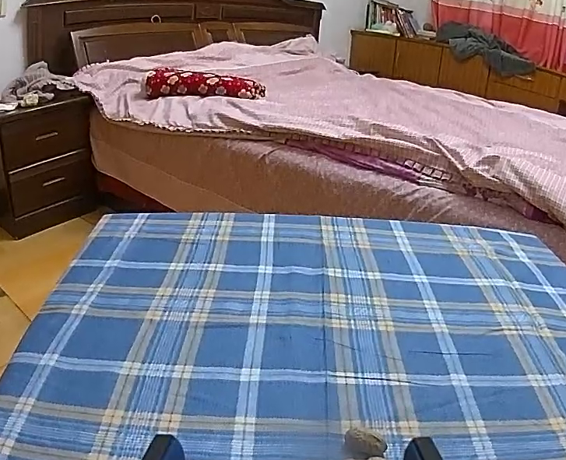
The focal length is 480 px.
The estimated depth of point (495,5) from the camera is 123 in.
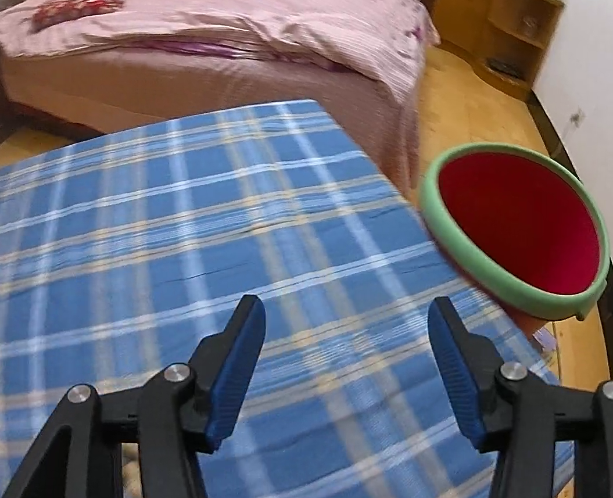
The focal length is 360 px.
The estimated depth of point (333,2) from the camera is 47 in.
